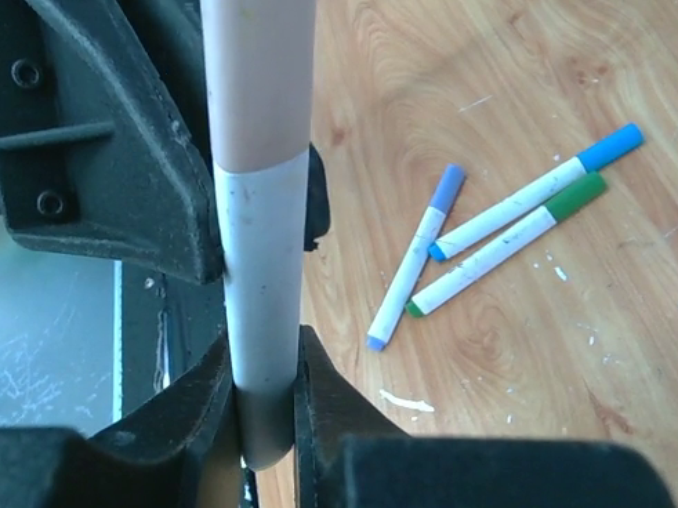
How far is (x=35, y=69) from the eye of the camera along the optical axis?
115 millimetres

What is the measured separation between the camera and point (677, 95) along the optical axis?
294mm

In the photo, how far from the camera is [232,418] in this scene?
10.0 cm

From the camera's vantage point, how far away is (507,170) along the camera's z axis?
32.8 cm

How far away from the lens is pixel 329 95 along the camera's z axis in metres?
0.440

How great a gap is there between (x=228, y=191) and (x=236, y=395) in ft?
0.172

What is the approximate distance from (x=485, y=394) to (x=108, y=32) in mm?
250

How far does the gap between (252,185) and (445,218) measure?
0.279m

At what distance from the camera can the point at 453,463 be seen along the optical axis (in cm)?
3.3

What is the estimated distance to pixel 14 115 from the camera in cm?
11.5

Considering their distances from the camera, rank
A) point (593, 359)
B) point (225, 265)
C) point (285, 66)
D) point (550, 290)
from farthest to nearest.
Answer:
1. point (550, 290)
2. point (593, 359)
3. point (225, 265)
4. point (285, 66)

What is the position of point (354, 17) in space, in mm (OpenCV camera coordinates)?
(12, -201, 462)

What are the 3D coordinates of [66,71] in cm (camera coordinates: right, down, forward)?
(-5.7, -3.8, 10.8)

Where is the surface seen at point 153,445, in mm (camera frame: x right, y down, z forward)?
(-24, 25, 68)

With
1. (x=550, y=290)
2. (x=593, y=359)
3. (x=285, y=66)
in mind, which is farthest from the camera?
(x=550, y=290)

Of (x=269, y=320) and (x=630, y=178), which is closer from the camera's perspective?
(x=269, y=320)

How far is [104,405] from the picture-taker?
0.430 meters

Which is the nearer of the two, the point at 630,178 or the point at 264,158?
the point at 264,158

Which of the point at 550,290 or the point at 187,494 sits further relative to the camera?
the point at 550,290

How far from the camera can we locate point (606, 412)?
251mm

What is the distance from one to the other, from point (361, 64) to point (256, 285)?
0.390 metres

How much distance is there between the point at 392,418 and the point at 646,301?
0.458ft

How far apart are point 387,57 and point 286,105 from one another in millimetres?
387
